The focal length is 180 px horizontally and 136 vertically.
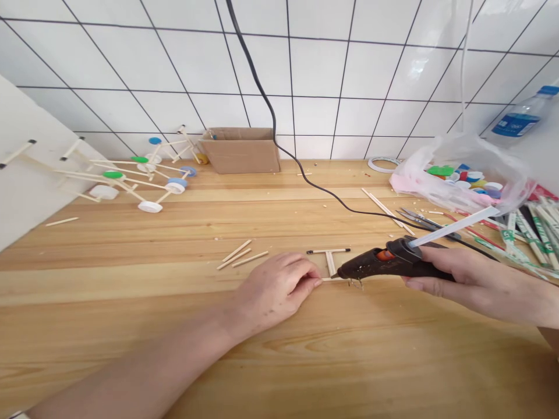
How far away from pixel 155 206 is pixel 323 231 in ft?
0.968

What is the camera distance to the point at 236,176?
46.2 cm

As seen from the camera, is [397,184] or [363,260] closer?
[363,260]

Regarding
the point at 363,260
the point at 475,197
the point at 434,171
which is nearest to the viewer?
the point at 363,260

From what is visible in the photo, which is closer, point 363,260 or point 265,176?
point 363,260

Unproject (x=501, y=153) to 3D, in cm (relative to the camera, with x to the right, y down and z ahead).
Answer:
(39.5, -13.4, 24.9)

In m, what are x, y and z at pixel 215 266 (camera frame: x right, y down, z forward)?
(-0.086, 0.105, 0.281)

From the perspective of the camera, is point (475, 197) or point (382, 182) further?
point (382, 182)

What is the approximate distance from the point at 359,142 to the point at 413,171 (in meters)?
0.190

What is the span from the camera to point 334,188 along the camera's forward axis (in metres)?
0.391

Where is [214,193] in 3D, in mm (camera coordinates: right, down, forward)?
(-132, -46, 425)

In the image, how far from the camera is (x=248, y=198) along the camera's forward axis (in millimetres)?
399

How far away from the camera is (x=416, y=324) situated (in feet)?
0.595

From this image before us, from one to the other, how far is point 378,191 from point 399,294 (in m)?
0.266

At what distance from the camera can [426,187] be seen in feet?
1.035

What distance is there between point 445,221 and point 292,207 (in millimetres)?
297

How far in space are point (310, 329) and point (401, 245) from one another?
166 millimetres

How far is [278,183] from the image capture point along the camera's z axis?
0.428 m

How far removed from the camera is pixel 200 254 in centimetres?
30.0

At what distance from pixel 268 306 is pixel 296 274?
45 mm

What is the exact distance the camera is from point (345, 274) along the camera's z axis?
20.3cm

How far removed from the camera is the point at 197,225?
13.84 inches

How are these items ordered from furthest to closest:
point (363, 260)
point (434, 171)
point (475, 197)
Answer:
point (434, 171) > point (475, 197) > point (363, 260)
